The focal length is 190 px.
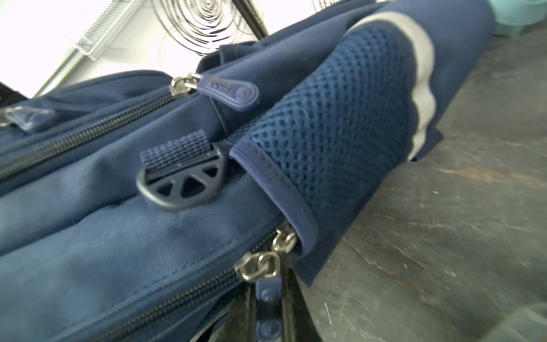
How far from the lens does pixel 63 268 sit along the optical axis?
2.69 inches

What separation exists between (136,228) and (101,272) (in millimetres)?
17

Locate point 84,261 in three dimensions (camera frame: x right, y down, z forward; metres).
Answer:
(-0.066, 0.031, 0.069)

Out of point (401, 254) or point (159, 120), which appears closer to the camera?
point (159, 120)

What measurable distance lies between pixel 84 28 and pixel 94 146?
0.690 meters

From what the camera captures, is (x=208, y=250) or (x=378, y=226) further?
(x=378, y=226)

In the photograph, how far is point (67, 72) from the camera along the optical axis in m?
0.533

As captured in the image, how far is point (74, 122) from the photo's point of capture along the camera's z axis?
0.109 metres

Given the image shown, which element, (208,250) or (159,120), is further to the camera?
(159,120)

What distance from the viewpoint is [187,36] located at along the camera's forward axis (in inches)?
26.33

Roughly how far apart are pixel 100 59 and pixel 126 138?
0.710 meters

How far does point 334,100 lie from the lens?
70mm

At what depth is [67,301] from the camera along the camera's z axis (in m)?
0.066

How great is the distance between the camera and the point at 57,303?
6.6cm

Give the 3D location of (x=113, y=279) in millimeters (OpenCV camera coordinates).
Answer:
(-55, 37, 68)

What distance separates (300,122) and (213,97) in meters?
0.047

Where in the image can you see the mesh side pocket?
(334,124)

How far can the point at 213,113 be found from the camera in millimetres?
98
